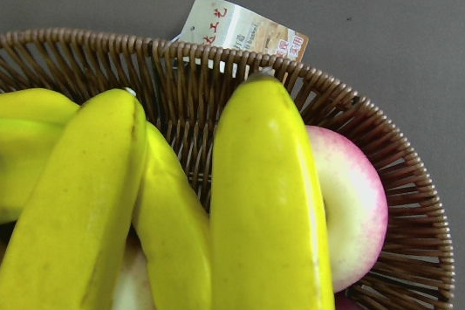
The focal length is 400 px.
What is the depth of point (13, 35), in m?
0.20
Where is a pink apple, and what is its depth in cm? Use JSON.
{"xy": [353, 193], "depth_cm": 16.9}
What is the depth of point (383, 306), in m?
0.22
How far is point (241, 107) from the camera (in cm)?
14.1
